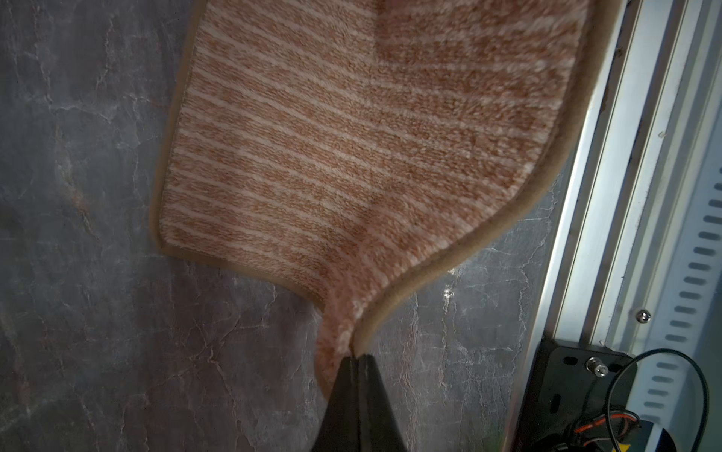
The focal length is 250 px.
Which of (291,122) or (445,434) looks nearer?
(291,122)

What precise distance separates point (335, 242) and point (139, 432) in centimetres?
23.0

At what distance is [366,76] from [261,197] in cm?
10.7

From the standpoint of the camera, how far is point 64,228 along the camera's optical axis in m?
0.193

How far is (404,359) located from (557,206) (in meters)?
0.160

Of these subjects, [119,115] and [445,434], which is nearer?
[119,115]

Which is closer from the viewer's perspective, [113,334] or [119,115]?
[119,115]

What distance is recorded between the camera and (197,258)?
0.194m

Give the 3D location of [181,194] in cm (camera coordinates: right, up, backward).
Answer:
(-13.0, 2.0, -18.6)

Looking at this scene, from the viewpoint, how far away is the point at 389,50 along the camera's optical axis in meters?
0.161

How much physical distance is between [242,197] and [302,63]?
9.6 cm

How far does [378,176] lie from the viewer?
175 mm

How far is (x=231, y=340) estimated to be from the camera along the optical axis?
20.3 centimetres

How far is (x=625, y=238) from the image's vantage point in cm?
18.9

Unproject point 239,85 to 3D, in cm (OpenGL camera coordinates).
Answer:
(-8.2, 8.9, -17.5)

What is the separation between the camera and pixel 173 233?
191mm

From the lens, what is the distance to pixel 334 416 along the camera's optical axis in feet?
0.214

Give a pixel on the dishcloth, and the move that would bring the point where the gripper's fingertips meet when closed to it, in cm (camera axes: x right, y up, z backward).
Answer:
(352, 136), offset (-0.4, 10.7, -7.9)
